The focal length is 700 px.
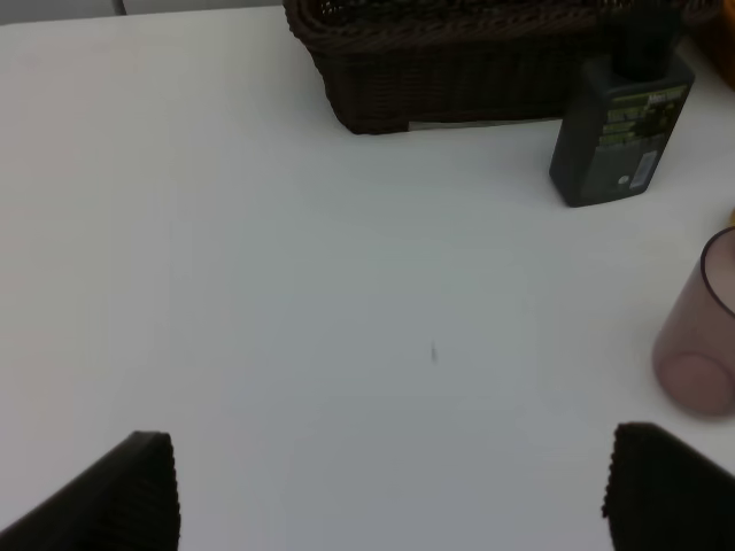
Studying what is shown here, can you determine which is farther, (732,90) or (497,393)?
(732,90)

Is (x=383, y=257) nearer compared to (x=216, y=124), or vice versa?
(x=383, y=257)

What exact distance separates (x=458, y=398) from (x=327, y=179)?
0.205 m

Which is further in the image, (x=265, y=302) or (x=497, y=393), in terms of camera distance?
(x=265, y=302)

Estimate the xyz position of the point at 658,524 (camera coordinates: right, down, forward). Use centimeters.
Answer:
(4.2, 3.6, 10.1)

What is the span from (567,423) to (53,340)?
12.49 inches

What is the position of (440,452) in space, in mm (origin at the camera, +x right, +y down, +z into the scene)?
(42, 103, 395)

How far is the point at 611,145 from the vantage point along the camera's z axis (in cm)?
46.4

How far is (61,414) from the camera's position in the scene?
1.344 feet

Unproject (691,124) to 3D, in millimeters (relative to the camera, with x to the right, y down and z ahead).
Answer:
(264, -118, 571)

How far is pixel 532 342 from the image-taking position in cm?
44.1

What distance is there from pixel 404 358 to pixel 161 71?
35.6 cm

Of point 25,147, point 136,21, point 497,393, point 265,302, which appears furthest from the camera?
point 136,21

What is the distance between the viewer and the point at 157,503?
10.5cm

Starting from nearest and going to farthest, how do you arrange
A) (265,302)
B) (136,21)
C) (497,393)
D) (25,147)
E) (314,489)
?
(314,489), (497,393), (265,302), (25,147), (136,21)

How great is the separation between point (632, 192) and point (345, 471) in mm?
294

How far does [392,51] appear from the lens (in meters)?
0.478

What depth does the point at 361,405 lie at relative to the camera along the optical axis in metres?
0.413

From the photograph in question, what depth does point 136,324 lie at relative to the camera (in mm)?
449

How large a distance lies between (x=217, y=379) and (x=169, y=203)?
0.158 metres

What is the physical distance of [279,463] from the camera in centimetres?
39.1

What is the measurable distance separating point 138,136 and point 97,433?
25.9 centimetres

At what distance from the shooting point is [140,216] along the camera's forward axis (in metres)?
0.508
